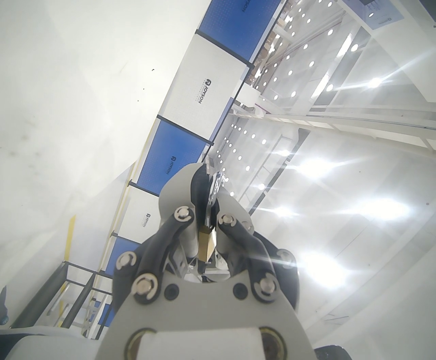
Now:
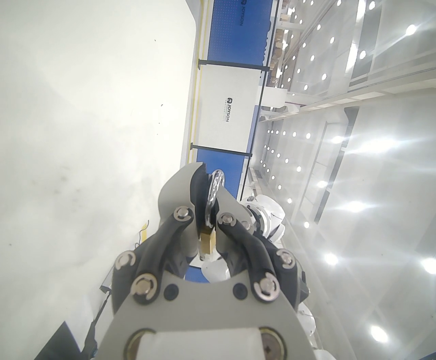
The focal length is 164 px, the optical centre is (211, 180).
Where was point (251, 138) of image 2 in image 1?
[217, 128]
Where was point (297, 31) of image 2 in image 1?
[287, 42]
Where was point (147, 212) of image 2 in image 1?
[101, 184]
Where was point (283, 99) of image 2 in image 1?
[254, 100]
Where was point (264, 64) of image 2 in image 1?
[250, 61]
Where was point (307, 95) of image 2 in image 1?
[274, 105]
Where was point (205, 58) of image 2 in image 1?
[198, 27]
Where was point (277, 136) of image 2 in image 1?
[238, 133]
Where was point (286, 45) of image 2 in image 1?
[273, 49]
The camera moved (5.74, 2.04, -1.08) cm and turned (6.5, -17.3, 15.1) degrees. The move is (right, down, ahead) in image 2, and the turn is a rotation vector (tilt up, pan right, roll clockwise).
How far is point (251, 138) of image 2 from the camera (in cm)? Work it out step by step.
Match in image 1: (217, 128)
Lens distortion: small
With the camera's turn undone = (217, 128) rotated by (-6.5, 17.3, -15.1) degrees = (255, 140)
Parallax in x = 255 - 251 = 4 px, too small to triangulate
Estimated depth ~ 319.4 cm
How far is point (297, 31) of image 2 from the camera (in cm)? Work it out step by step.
Match in image 1: (287, 42)
Lens distortion: too large to triangulate
Estimated depth ~ 538.5 cm
